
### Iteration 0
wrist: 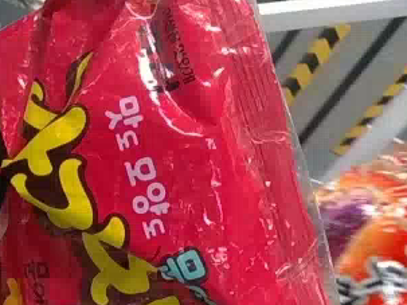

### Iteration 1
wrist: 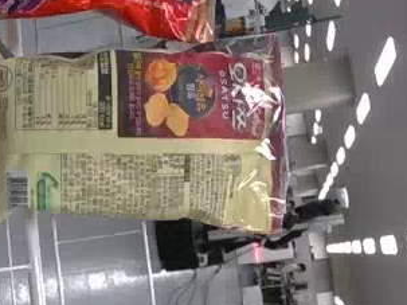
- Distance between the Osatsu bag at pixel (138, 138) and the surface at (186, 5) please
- Approx. 4.7 inches
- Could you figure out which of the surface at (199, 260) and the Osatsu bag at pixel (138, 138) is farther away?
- The surface at (199, 260)
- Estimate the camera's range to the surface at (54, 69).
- Approx. 13.8 inches
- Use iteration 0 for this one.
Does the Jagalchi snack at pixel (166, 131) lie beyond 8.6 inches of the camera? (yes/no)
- No
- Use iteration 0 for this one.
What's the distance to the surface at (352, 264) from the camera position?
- Approx. 13.8 inches
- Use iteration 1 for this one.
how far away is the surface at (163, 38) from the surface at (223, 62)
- Approx. 2.2 inches
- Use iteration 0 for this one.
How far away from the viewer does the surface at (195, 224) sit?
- Approx. 5.5 inches
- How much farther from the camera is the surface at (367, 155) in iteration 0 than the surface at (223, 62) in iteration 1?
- 2.5 inches
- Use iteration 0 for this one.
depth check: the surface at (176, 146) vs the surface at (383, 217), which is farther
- The surface at (383, 217)
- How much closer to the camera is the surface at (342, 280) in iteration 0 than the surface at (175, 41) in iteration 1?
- 2.7 inches
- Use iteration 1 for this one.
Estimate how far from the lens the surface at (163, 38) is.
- Approx. 16.3 inches
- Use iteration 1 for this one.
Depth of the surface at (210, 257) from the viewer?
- Approx. 183.8 inches
